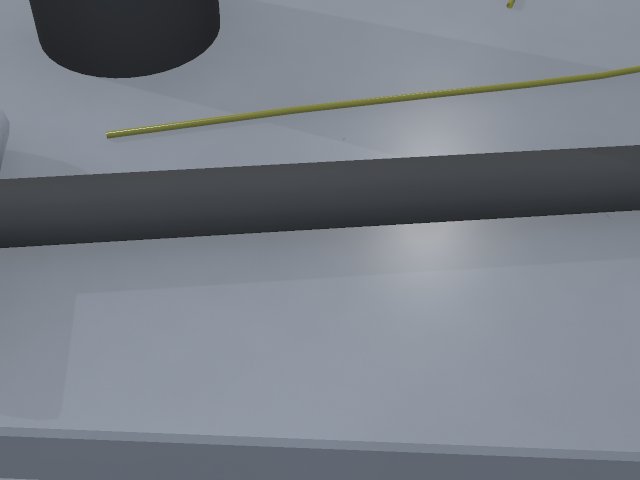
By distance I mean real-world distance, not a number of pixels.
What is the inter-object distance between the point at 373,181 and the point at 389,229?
2.5 cm

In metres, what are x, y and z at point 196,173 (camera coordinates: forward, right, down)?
(0.317, -0.045, -0.024)

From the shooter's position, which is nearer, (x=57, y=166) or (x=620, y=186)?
(x=620, y=186)

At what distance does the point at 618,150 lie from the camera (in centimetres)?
32.9

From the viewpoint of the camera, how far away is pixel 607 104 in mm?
392

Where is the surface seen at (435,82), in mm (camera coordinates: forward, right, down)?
(402, 53, -72)

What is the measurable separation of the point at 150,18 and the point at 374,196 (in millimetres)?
141

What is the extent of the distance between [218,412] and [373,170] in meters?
0.104

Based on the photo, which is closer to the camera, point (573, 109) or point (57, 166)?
point (57, 166)

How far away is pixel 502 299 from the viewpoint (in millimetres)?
310

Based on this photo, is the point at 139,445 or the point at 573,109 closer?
the point at 139,445

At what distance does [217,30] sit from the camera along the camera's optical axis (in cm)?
42.6

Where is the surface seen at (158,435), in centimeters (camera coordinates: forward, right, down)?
(27.0, -5.0, 6.0)

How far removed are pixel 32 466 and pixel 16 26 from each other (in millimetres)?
238

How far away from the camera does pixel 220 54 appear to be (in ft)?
1.365

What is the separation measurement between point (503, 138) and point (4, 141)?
8.06 inches

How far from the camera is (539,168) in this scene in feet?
1.058

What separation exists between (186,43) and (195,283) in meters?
0.140

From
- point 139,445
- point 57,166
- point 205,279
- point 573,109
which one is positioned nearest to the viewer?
point 139,445

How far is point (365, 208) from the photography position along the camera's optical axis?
318mm

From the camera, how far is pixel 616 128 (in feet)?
1.246

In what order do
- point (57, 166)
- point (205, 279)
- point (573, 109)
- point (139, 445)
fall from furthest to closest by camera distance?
point (573, 109), point (57, 166), point (205, 279), point (139, 445)

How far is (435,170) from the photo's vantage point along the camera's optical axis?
0.320 m
